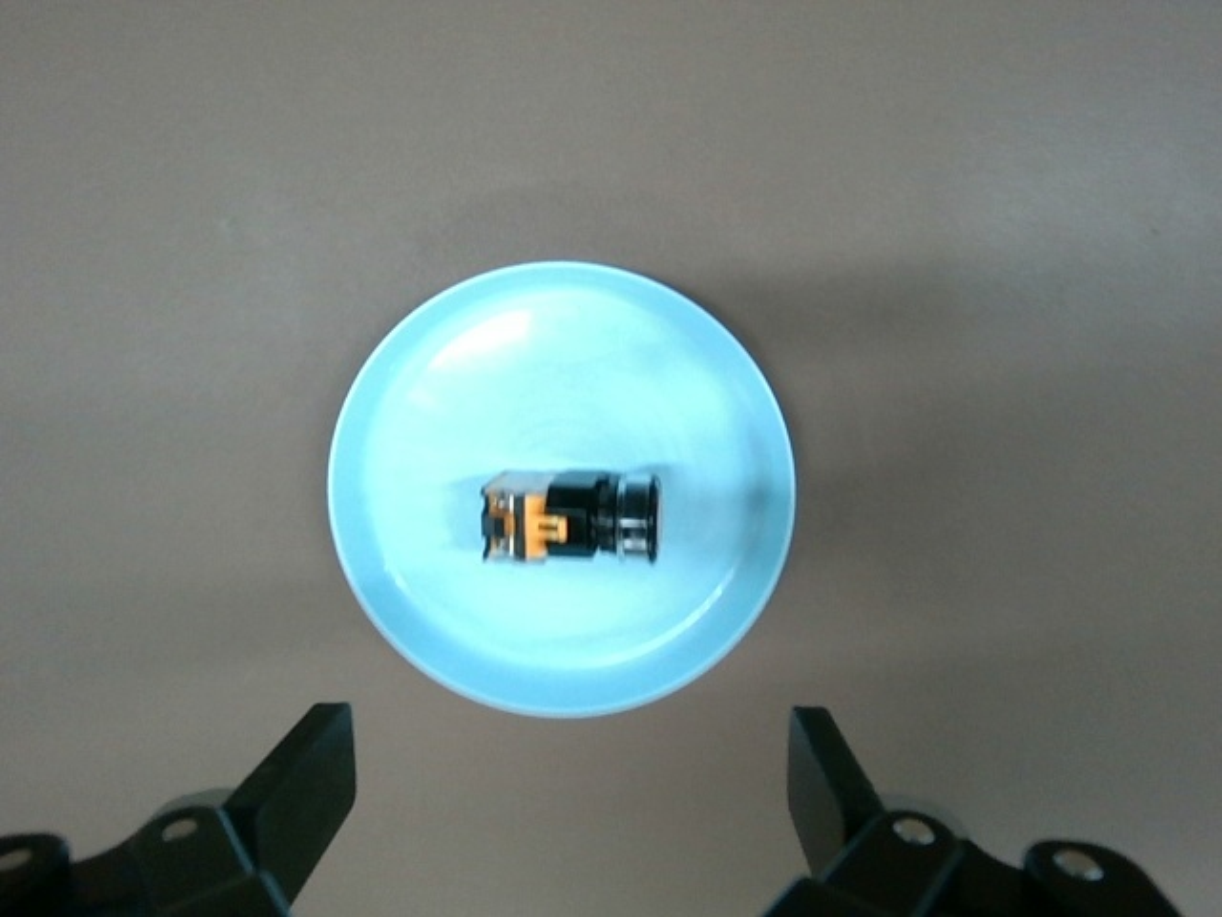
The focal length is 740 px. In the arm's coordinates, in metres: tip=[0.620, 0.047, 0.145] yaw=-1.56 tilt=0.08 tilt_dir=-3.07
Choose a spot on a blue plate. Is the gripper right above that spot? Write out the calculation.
Blue plate: at (558, 363)
Spot straight below the gripper: (590, 556)
Error right in the picture ≈ -0.010 m
Error up in the picture ≈ 0.080 m
Picture right, in the arm's axes = (cos(yaw), sin(yaw)) = (cos(-1.56), sin(-1.56)) = (0.011, -1.000)
Picture up, in the arm's axes = (-sin(yaw), cos(yaw)) = (1.000, 0.011)
Move = error right × picture right + error up × picture up = -0.010 × (0.011, -1.000) + 0.080 × (1.000, 0.011) = (0.080, 0.011) m
Goal = tip + move = (0.620, 0.047) + (0.080, 0.011) = (0.700, 0.058) m
Length of the move = √(0.080² + 0.011²) = 0.081 m
Lined up (within 0.02 m)? 0.081 ≥ 0.02, so no
